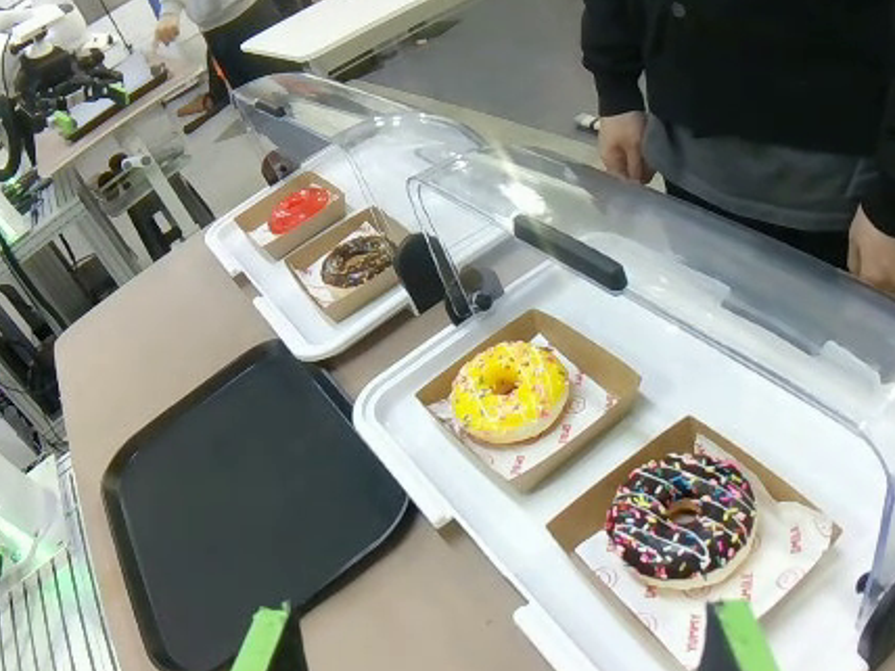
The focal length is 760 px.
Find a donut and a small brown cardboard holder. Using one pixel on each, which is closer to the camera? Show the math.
Donut: pixel (678, 523), depth ≈ 43.8 cm
Small brown cardboard holder: pixel (613, 383), depth ≈ 56.7 cm
Depths: 43.8 < 56.7
Answer: donut
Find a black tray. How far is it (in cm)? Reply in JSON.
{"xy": [251, 498], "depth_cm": 65.2}
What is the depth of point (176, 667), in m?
0.538
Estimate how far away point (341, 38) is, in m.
1.591
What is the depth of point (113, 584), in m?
0.634
